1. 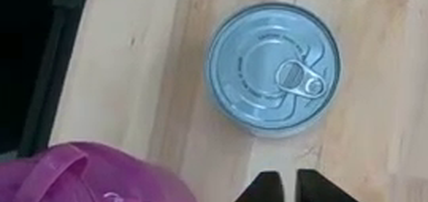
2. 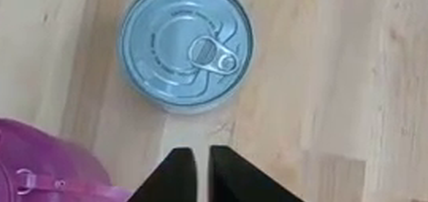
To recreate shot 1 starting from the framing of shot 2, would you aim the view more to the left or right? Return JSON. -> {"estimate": "left"}
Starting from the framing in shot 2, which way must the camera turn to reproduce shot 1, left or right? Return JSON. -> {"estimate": "left"}
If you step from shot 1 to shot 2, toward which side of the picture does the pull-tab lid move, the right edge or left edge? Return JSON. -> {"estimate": "left edge"}
